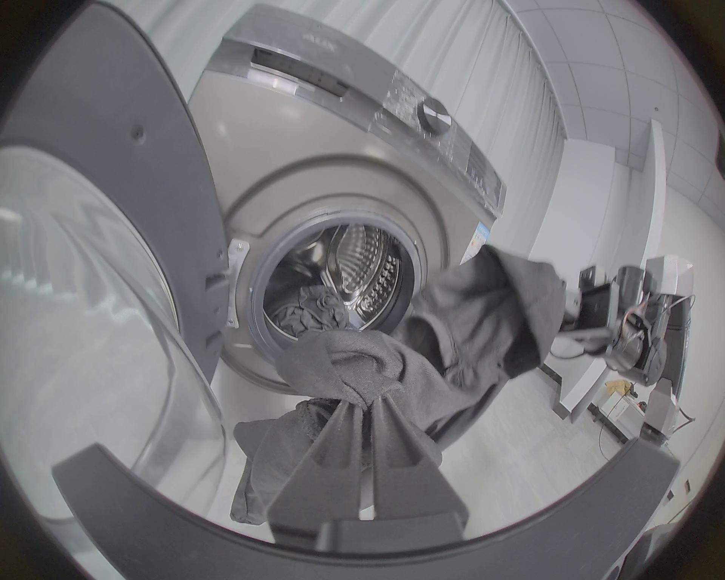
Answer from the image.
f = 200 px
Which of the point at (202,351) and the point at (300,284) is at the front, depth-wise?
the point at (202,351)
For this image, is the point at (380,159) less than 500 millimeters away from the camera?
yes
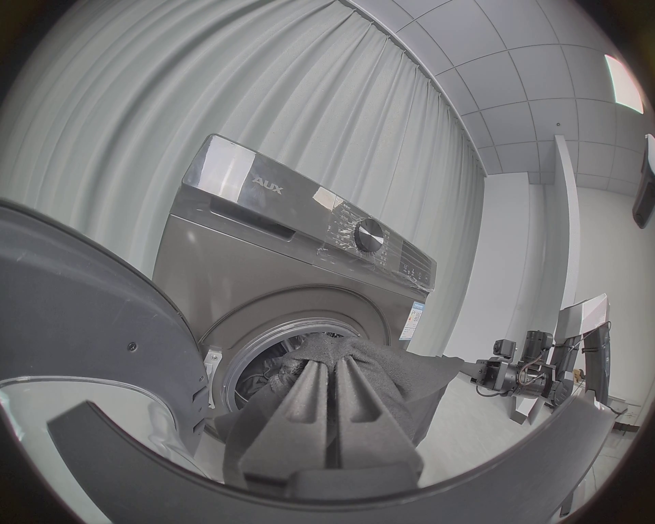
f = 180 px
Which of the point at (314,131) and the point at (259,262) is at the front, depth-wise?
the point at (259,262)
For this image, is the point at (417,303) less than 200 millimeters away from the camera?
no
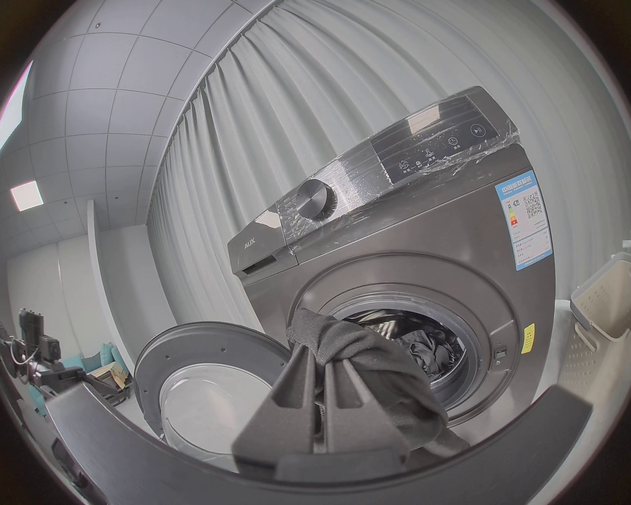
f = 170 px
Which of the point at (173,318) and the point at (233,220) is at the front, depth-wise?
the point at (233,220)
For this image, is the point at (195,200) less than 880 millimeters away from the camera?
no
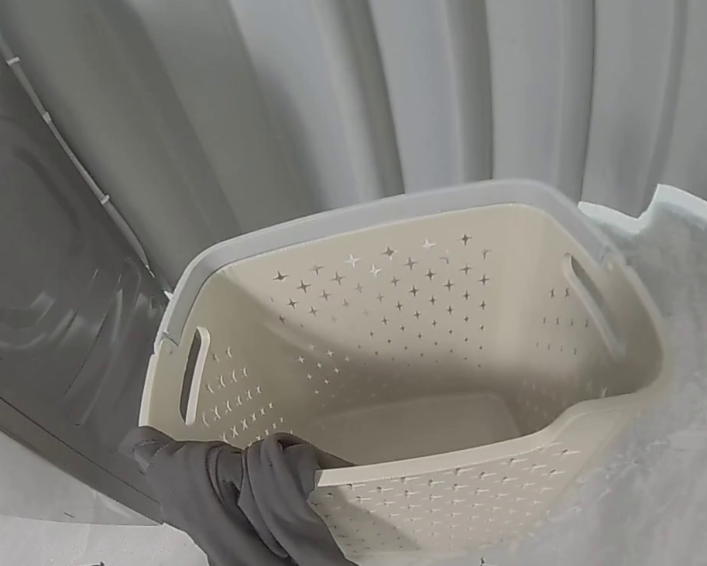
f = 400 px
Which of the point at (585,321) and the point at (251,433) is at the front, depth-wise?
the point at (585,321)
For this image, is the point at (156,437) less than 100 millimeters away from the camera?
no
